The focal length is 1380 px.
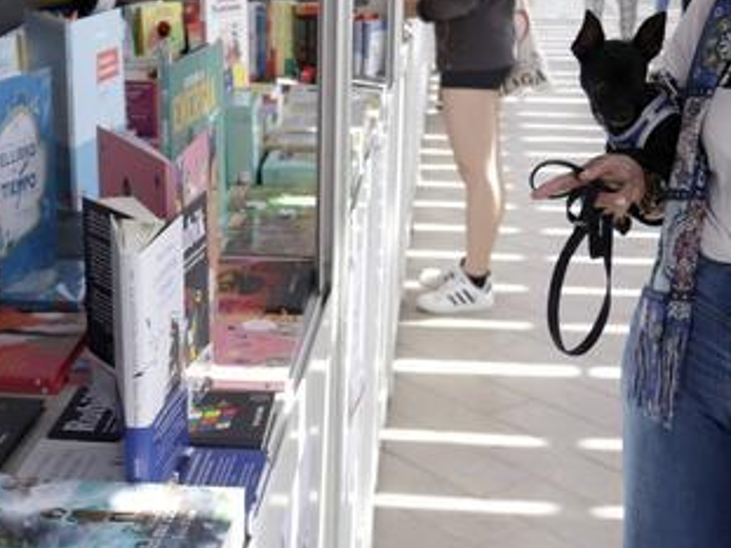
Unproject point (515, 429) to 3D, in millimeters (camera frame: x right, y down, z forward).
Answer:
(439, 454, 4121)

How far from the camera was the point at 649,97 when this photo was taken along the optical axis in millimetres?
2000

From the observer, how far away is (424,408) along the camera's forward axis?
4.24 meters

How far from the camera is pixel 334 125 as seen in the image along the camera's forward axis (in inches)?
81.8

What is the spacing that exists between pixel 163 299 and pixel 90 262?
0.10 meters

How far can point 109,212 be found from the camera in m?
1.38

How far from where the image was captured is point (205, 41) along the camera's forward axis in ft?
9.22

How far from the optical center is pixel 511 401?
432cm

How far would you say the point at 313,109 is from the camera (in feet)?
10.6

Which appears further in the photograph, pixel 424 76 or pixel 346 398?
pixel 424 76

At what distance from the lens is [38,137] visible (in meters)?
1.99

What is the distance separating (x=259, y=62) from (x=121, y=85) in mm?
1327

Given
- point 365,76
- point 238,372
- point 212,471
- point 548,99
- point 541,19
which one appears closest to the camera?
point 212,471

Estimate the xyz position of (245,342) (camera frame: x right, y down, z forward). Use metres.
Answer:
(-0.16, 0.09, 1.84)

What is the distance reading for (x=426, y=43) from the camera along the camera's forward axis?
746 centimetres

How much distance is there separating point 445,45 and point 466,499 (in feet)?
5.84

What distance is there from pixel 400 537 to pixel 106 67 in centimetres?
166

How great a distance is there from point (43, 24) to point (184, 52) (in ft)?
1.10

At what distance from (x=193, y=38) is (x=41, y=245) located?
2.91ft

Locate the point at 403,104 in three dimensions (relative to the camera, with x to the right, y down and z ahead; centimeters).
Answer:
(12, -55, 445)

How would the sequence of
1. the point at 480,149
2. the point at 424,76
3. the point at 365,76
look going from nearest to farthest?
the point at 365,76
the point at 480,149
the point at 424,76

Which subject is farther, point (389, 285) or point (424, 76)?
point (424, 76)

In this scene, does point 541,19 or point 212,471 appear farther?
point 541,19
